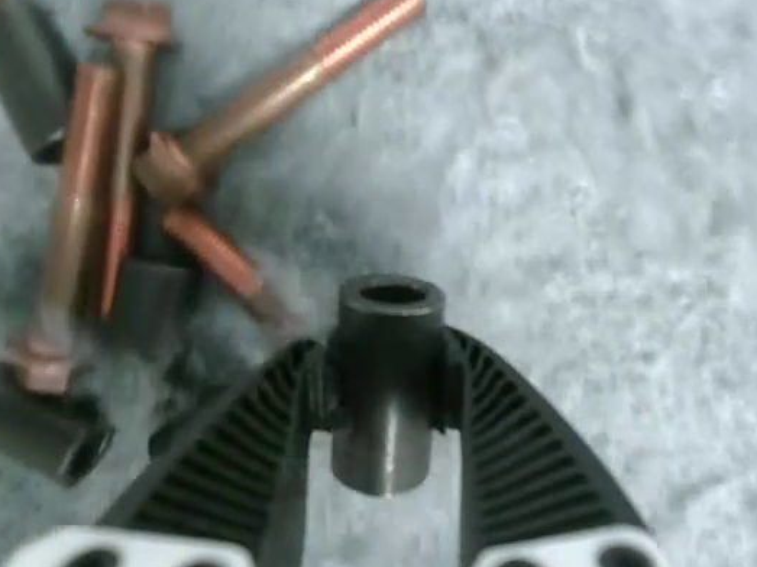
Would the sleeve at x=379, y=430 make it through a 3.3cm-wide passage? Return JSON.
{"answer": true}
Check the length of the sleeve at x=379, y=430. Answer in cm. Return JSON.
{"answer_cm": 4.0}
